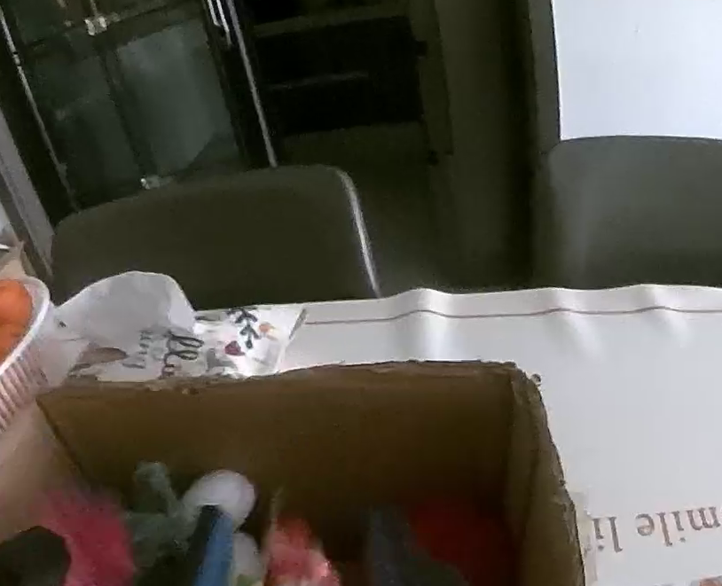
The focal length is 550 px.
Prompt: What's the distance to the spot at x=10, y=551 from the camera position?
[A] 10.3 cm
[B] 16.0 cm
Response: [A]

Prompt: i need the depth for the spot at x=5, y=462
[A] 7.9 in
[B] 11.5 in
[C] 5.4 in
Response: [A]

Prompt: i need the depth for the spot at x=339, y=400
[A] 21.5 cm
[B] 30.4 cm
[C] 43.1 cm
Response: [A]

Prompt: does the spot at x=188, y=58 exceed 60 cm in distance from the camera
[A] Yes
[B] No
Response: [A]

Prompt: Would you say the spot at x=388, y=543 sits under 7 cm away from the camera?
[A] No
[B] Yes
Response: [A]

